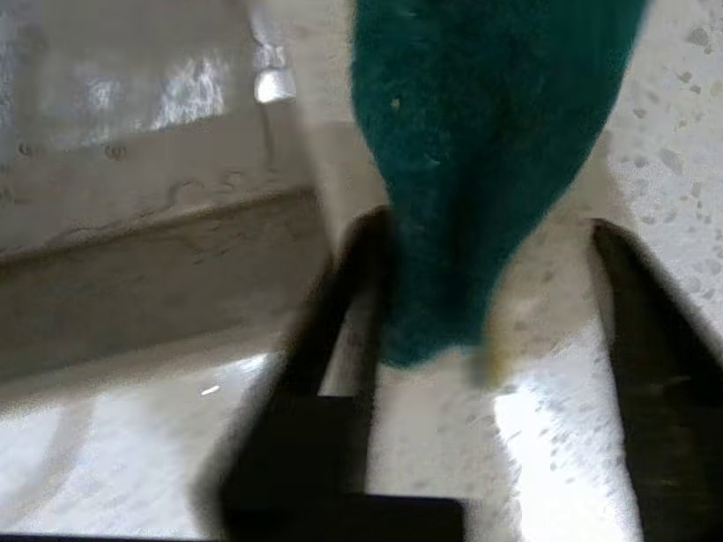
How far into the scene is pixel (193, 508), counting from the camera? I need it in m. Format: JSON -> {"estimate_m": 0.156}
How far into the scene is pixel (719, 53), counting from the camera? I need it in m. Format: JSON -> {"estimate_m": 0.117}
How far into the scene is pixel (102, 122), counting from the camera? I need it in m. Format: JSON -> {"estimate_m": 0.147}
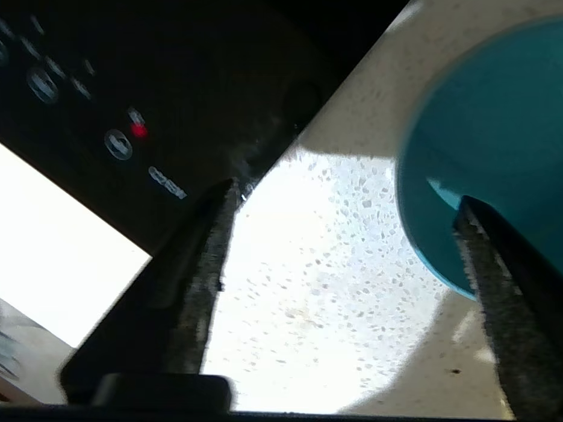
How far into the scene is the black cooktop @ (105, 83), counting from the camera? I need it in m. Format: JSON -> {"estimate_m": 0.207}
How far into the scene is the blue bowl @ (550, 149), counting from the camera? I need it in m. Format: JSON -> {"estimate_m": 0.180}
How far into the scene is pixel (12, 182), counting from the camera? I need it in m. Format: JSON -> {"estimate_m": 0.238}
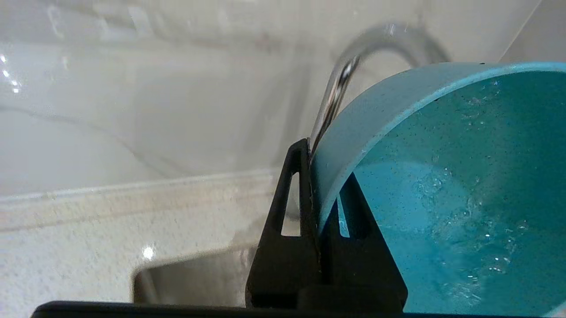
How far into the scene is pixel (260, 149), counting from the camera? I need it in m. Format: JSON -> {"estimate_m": 0.484}
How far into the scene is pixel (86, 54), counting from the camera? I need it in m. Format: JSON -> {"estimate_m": 0.314}
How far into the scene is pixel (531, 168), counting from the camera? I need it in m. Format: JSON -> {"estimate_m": 0.130}
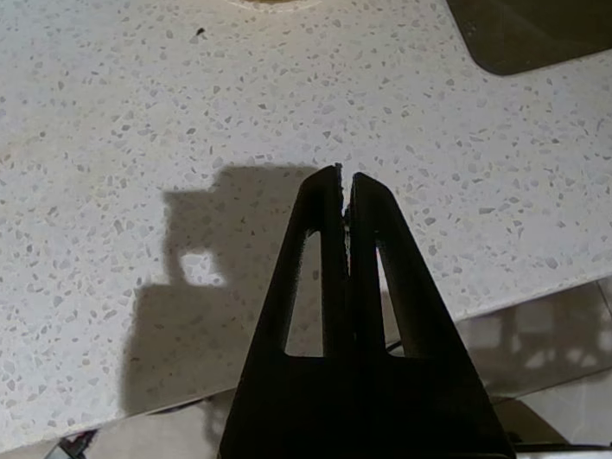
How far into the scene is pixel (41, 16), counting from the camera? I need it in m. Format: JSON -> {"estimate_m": 0.275}
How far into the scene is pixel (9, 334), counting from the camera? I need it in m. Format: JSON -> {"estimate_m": 0.230}
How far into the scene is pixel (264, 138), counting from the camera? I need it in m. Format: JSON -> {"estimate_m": 0.261}
